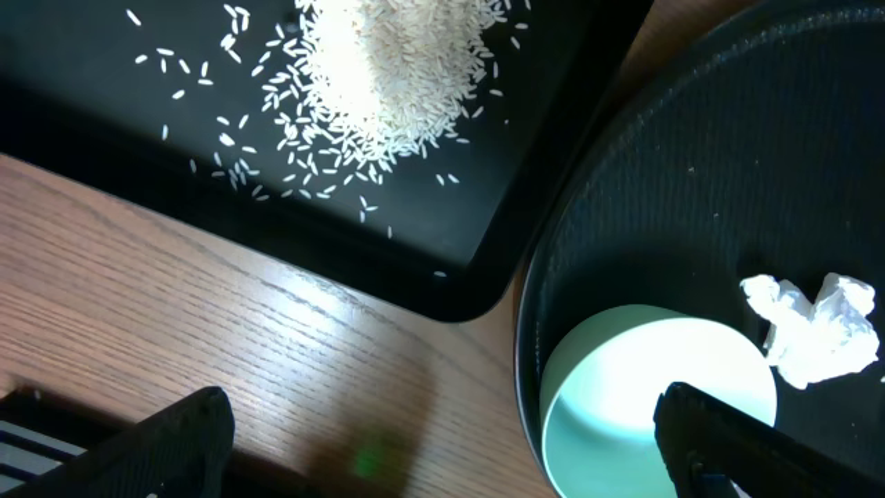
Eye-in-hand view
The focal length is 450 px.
From the wrist camera view, how far is the rectangular black tray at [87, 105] from the fingertips? (in centimetres) Digits only.
Answer: 22.5
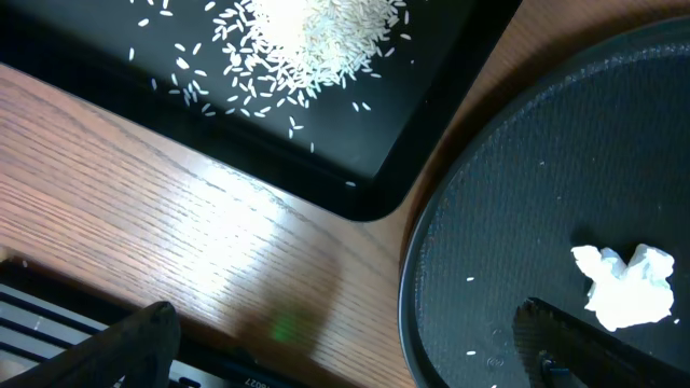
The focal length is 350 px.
From the wrist camera view, how far is the shallow black tray at [68, 39] from the fingertips? (in centimetres) Digits only.
Answer: 22.0
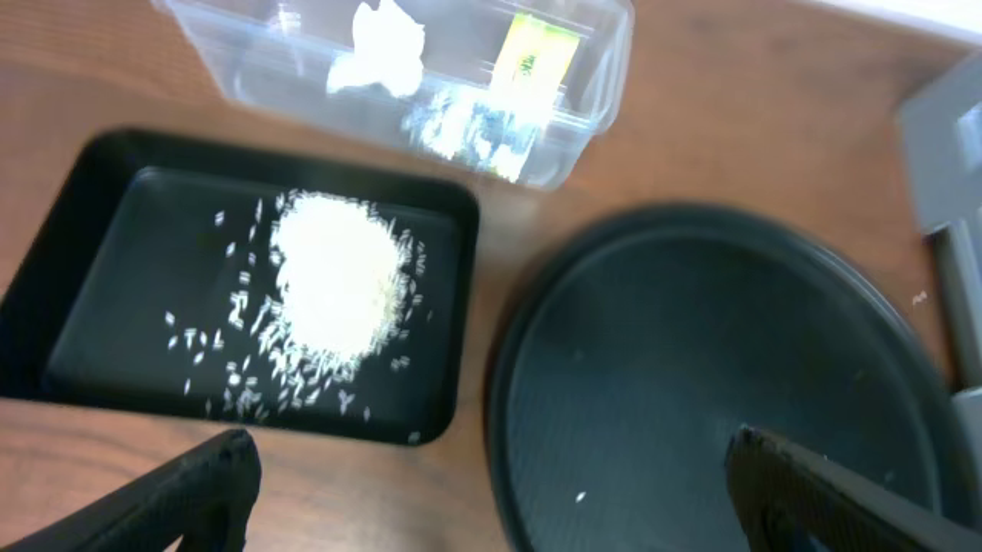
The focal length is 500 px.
From the wrist camera view, how far is the shallow black tray at [128, 262] from the fingertips? (in centimetres) Digits only.
Answer: 35.7
